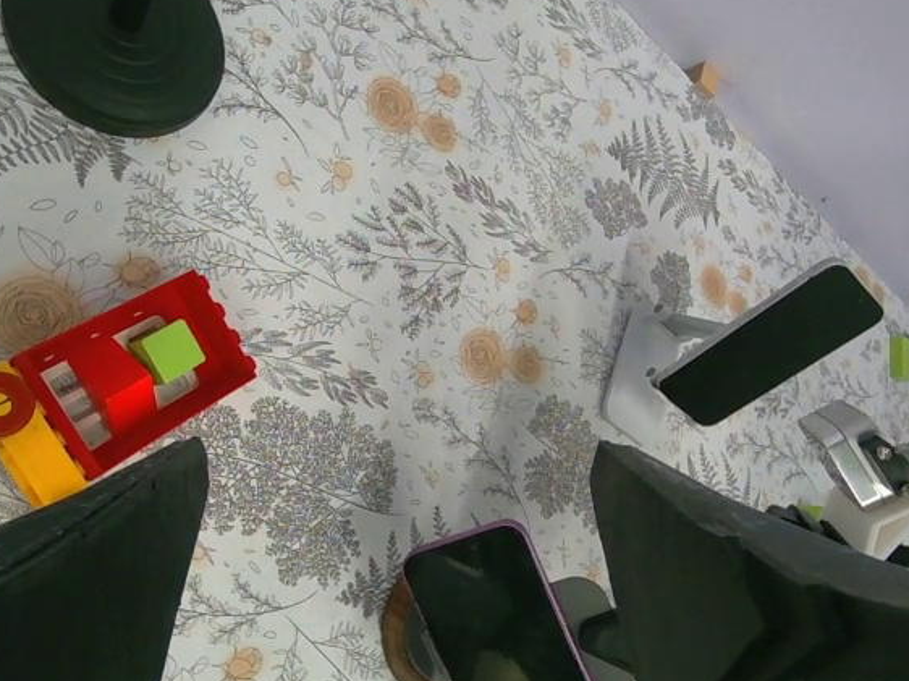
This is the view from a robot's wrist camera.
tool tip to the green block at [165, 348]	9 in
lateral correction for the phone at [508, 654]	Right 2 in
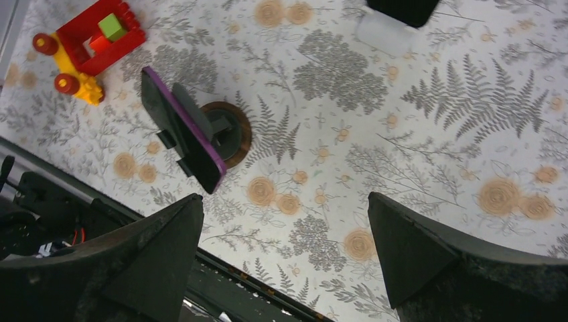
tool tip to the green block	16 in
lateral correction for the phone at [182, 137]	Left 4 in
